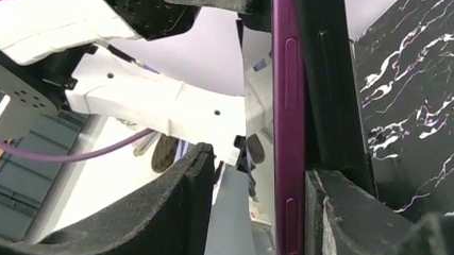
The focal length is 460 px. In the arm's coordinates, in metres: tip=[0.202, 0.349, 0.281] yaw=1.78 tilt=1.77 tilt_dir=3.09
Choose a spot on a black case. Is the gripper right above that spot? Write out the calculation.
Black case: pixel (323, 29)
Where the gripper would land: below the image
Offset right in the image ≈ 0.049 m
Offset up in the image ≈ -0.014 m, after correcting for the viewing angle (in raw pixels, the point is above the landing spot)
Image right, in the arm's axes = (cos(yaw), sin(yaw)) = (cos(1.78), sin(1.78)) = (-0.208, 0.978)
Image up, in the arm's axes = (-sin(yaw), cos(yaw)) = (-0.978, -0.208)
Move = offset right × image right + offset up × image up = 0.049 × (-0.208, 0.978) + (-0.014) × (-0.978, -0.208) = (0.003, 0.051) m
Goal = tip + move = (0.202, 0.349) + (0.003, 0.051) = (0.205, 0.400) m
Length of the move = √(0.003² + 0.051²) = 0.051 m
Lined up (within 0.02 m)? 0.051 ≥ 0.02, so no
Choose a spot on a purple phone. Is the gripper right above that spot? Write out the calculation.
Purple phone: pixel (287, 156)
Where the gripper would land: below the image
Offset right in the image ≈ 0.020 m
Offset up in the image ≈ -0.024 m, after correcting for the viewing angle (in raw pixels, the point is above the landing spot)
Image right, in the arm's axes = (cos(yaw), sin(yaw)) = (cos(1.78), sin(1.78)) = (-0.208, 0.978)
Image up, in the arm's axes = (-sin(yaw), cos(yaw)) = (-0.978, -0.208)
Move = offset right × image right + offset up × image up = 0.020 × (-0.208, 0.978) + (-0.024) × (-0.978, -0.208) = (0.019, 0.025) m
Goal = tip + move = (0.202, 0.349) + (0.019, 0.025) = (0.221, 0.374) m
Length of the move = √(0.019² + 0.025²) = 0.031 m
Lined up (within 0.02 m)? 0.031 ≥ 0.02, so no
